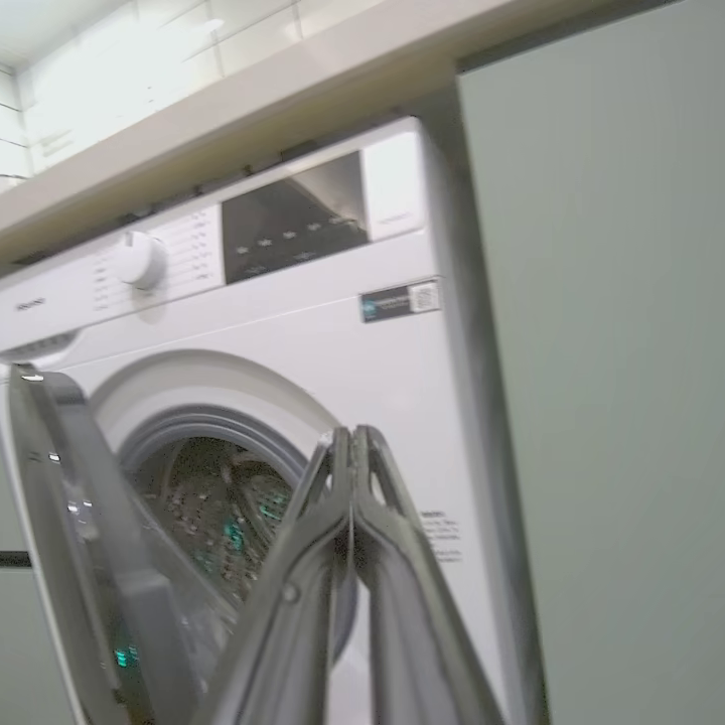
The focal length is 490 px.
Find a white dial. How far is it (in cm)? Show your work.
Position in the image: (141, 253)
Opposite edges: (115, 248), (164, 271)
Span in pixels = √((164 − 115)² + (271 − 248)²) = 54 px
True span ≈ 5.8 cm
Depth = focal length × true span / span in pixels = 490 × 5.8 / 54 = 52.6 cm
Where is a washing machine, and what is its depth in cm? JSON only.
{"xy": [266, 318], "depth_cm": 47.0}
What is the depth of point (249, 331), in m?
0.48
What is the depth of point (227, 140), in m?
0.46
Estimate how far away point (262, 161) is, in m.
0.49
